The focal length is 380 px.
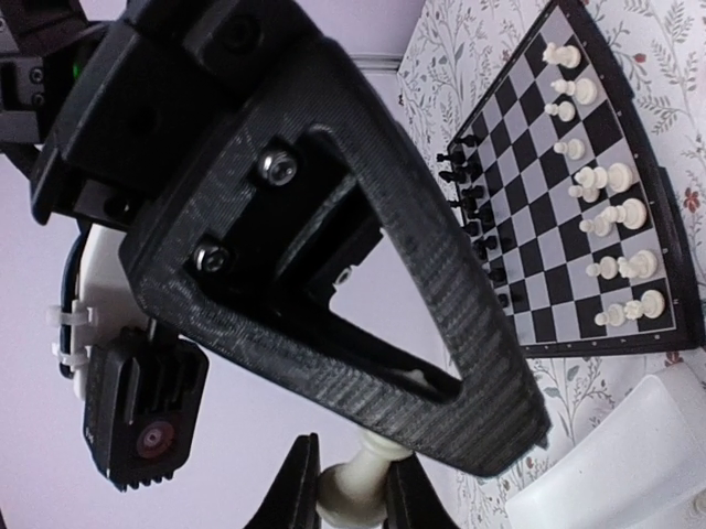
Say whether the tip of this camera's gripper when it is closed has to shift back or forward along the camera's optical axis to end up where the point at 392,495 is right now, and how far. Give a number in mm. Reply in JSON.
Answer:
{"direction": "back", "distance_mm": 22}

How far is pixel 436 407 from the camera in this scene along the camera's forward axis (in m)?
0.053

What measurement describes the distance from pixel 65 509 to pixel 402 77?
41.33 inches

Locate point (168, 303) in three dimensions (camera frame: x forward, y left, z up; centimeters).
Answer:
(6.7, 3.5, -0.9)

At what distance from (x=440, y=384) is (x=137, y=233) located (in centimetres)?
6.7

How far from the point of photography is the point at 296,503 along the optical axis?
6.3cm

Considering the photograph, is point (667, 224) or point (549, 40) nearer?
point (667, 224)

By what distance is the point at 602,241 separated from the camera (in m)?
0.228

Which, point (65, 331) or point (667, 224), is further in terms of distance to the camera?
point (667, 224)

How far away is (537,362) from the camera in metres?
0.340

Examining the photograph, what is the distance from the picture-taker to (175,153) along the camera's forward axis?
6.7cm

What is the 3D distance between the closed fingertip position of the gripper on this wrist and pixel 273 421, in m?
0.539

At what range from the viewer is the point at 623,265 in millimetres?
197

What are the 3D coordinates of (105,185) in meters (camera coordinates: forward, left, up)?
(0.068, 0.052, 0.016)

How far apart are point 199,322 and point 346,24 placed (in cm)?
70.5

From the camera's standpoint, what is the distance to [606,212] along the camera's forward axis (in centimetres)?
19.9

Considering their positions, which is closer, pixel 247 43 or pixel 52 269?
pixel 247 43

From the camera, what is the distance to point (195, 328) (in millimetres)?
66

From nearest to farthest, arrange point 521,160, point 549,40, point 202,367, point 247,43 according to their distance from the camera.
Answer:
point 247,43 → point 202,367 → point 549,40 → point 521,160

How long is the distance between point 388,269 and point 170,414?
1.812 feet

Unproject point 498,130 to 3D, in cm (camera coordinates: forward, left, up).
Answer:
(35.1, -15.2, 13.2)

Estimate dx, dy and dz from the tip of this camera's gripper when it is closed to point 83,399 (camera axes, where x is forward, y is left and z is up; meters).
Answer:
(0.001, 0.087, 0.006)

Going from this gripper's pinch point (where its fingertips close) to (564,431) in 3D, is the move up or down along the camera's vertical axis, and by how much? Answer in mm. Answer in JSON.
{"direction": "down", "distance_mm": 112}

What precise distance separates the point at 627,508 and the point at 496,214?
0.309m

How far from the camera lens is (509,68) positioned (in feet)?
1.022

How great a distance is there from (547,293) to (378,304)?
0.355 metres

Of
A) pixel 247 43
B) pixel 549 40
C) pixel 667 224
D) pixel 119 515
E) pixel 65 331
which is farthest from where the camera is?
pixel 119 515
